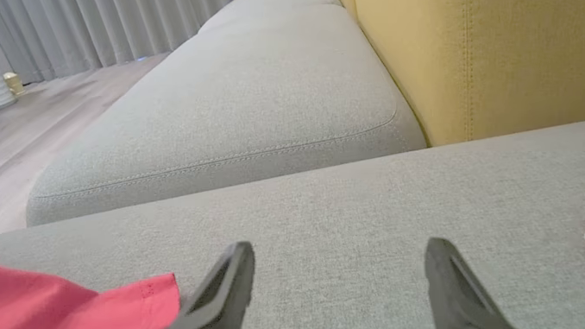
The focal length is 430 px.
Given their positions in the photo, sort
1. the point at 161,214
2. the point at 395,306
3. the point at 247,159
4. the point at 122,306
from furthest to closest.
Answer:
the point at 247,159 → the point at 161,214 → the point at 122,306 → the point at 395,306

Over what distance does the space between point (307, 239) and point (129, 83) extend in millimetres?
2952

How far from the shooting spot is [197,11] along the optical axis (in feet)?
11.839

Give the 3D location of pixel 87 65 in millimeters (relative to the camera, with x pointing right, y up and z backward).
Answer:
(-1686, 806, -3810)

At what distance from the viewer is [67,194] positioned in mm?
579

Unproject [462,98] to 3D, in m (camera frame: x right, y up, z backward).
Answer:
(0.192, 0.075, -0.477)

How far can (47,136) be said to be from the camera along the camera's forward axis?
220.6 cm

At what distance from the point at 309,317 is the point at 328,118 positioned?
382 millimetres

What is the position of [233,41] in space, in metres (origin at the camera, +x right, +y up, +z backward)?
(-0.131, 0.277, -1.028)

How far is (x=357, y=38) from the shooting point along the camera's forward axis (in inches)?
37.38

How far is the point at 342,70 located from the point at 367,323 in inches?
21.56

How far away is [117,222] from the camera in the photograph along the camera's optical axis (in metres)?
0.363

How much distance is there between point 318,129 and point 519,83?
235 millimetres

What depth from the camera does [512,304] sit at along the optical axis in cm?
17.9

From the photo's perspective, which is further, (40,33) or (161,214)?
(40,33)

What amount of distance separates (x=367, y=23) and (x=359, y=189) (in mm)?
896

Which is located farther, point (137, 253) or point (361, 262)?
point (137, 253)

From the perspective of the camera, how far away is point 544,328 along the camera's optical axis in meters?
0.164

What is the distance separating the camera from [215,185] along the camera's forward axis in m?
0.551

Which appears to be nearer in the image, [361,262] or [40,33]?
[361,262]

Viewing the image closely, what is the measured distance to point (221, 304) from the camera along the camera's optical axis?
84 millimetres

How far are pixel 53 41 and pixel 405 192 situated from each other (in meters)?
4.096

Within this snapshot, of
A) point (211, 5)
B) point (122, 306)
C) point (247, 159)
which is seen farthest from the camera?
point (211, 5)
